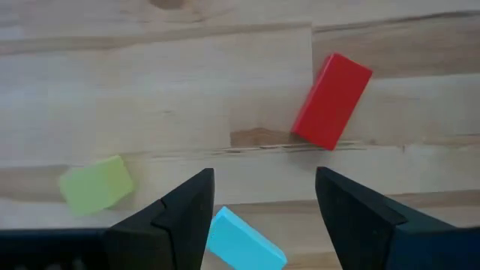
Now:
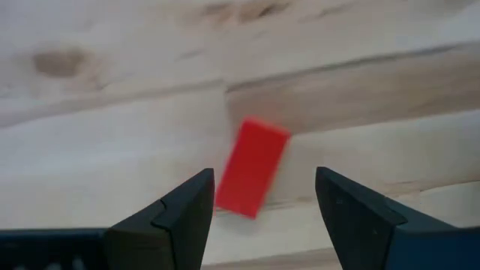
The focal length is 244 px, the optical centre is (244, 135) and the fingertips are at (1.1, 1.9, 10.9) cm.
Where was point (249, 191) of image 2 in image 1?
[330, 122]
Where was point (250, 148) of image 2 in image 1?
[336, 80]
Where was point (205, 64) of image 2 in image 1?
[296, 7]
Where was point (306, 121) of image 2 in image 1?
[383, 67]
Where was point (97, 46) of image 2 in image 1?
out of view
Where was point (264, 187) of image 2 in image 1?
[345, 121]
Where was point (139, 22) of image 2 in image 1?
out of view
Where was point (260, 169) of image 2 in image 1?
[344, 101]
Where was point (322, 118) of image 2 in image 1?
[398, 65]
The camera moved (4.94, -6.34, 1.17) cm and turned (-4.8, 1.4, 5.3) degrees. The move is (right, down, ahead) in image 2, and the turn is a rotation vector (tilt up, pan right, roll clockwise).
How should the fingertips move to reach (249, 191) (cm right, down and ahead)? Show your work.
In image 1: (330, 122)
Lens distortion: small
Without the rotation = (330, 122) rotated by (4.8, -1.4, -5.3) degrees = (322, 94)
Disparity in y = 94 - 191 = -97 px
Pixels from centre = 94 - 135 = -41 px
Depth = (focal length * move down - pixels from centre * move ahead) / disparity = (244 * (-6.34) - (-41) * 1.17) / (-97) = (-1546.96 - (-47.97)) / (-97) = -1498.99 / (-97) = 15.5 cm
Right of the camera = (x - centre x) * depth / focal length = (249 - 244) * 15.5 / 244 = 0.3 cm
Down from the camera = (y - centre y) * depth / focal length = (191 - 135) * 15.5 / 244 = 3.6 cm
Offset = (right, down, depth) - fingertips = (0.3, 3.6, 15.5) - (1.1, 1.9, 10.9) = (-0.8, 1.7, 4.6) cm
Between the fingers? no
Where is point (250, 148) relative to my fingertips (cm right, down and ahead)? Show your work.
In image 1: (336, 80)
Lens distortion: small
Without the rotation = (336, 80) rotated by (4.8, -1.4, -5.3) degrees = (325, 50)
Disparity in y = 50 - 148 = -98 px
Pixels from centre = 50 - 135 = -85 px
Depth = (focal length * move down - pixels from centre * move ahead) / disparity = (244 * (-6.34) - (-85) * 1.17) / (-98) = (-1546.96 - (-99.45)) / (-98) = -1447.51 / (-98) = 14.8 cm
Right of the camera = (x - centre x) * depth / focal length = (250 - 244) * 14.8 / 244 = 0.4 cm
Down from the camera = (y - centre y) * depth / focal length = (148 - 135) * 14.8 / 244 = 0.8 cm
Offset = (right, down, depth) - fingertips = (0.4, 0.8, 14.8) - (1.1, 1.9, 10.9) = (-0.7, -1.1, 3.9) cm
Between the fingers? no
